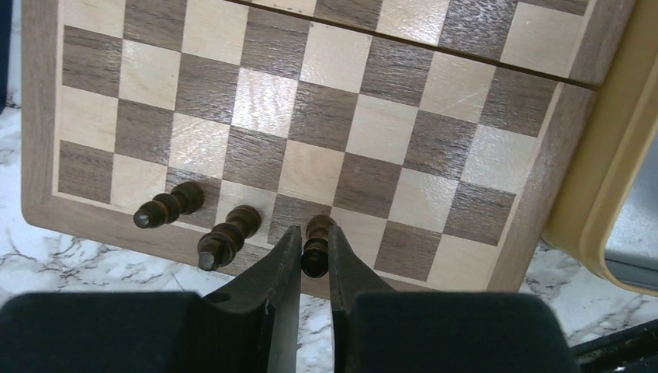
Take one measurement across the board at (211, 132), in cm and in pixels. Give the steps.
Real span: about 28.3 cm
Endpoints: (26, 88), (547, 212)
Span in pixels = sqrt((547 - 26)^2 + (212 - 88)^2) = 536 px
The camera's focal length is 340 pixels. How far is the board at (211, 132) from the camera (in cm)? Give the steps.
Distance = focal length * real span / span in pixels = 340 * 28.3 / 536 = 18.0 cm
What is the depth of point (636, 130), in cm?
14.0
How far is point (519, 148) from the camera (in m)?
0.17
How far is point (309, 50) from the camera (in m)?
0.16
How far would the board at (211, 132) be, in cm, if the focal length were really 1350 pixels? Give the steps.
Distance = focal length * real span / span in pixels = 1350 * 28.3 / 536 = 71.3 cm
